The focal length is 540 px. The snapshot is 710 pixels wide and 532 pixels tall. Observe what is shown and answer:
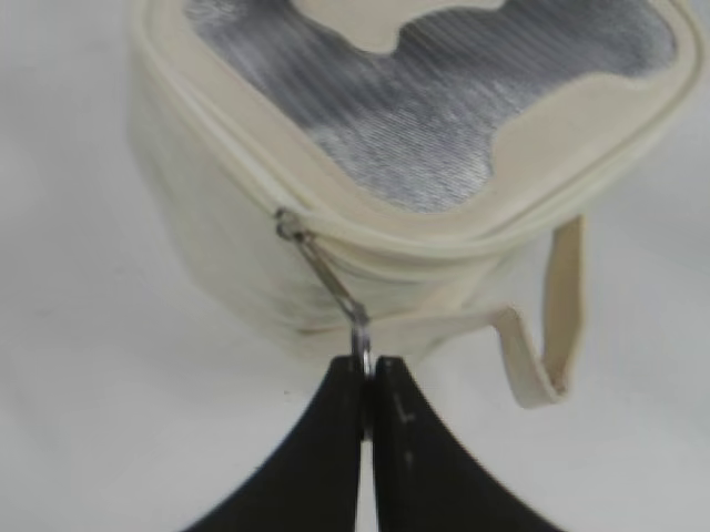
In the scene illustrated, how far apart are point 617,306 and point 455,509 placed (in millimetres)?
220

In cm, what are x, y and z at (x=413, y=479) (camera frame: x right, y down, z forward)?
(0.7, 3.1, 7.4)

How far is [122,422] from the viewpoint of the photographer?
0.688ft

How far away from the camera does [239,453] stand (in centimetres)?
20.7

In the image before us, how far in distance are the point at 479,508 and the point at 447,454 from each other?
14 mm

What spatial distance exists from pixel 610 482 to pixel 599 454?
12 millimetres

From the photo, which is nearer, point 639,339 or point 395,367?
point 395,367

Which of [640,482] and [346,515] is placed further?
[640,482]

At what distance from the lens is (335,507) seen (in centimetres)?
6.7

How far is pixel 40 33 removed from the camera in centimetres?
30.9

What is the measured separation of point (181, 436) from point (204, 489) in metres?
0.022

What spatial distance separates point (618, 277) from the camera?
26.5 centimetres

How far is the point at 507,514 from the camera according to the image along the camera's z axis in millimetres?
65

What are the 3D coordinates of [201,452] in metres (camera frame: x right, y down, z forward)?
(-0.059, 0.076, 0.205)

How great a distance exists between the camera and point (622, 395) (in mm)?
235

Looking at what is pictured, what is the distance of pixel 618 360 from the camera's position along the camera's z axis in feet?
0.799

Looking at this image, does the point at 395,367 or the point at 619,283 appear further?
the point at 619,283
